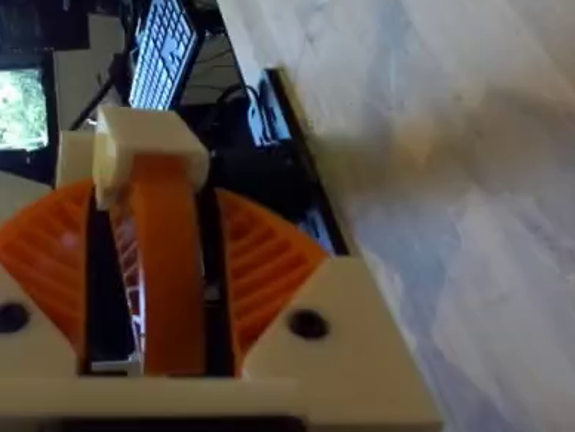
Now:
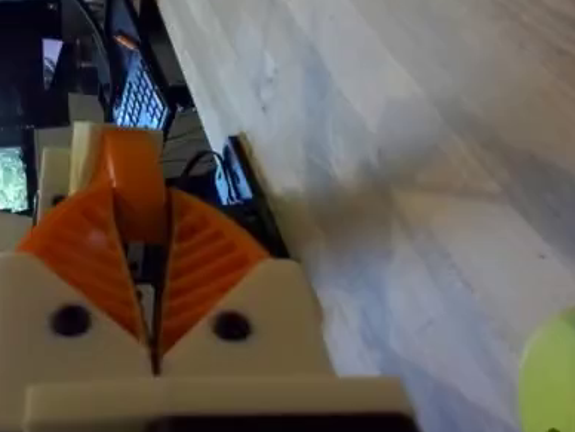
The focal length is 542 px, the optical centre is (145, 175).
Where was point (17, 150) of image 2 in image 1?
[36, 72]
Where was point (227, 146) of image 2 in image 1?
[263, 80]
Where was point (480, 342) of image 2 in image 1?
[569, 328]
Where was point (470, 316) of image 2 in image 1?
[558, 299]
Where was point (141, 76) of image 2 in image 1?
out of view
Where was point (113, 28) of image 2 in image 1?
out of view
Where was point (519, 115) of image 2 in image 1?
out of view
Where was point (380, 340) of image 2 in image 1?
[433, 308]
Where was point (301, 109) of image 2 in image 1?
[358, 41]
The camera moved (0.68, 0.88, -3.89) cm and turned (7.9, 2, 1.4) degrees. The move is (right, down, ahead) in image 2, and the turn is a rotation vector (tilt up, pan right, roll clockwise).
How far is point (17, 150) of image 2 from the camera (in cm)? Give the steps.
Match in image 1: (36, 72)
Lens distortion: small
With the camera's turn undone = (36, 72) rotated by (-7.9, -2, -1.4) degrees = (17, 150)
Disparity in x = 17 - 17 = 0 px, too small to triangulate
Depth: about 308.9 cm
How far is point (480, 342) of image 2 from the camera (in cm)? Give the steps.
Match in image 1: (569, 328)
Lens distortion: small
With the camera's turn undone = (569, 328) rotated by (-7.9, -2, -1.4) degrees = (563, 396)
Disparity in x = 563 - 480 = 83 px
Pixels from centre = 563 - 145 = 418 px
Depth = (focal length * move right - pixels from centre * move ahead) / disparity = (542 * 0.68 - 418 * (-3.89)) / 83 = (368.56 - (-1626.02)) / 83 = 1994.58 / 83 = 24.0 cm
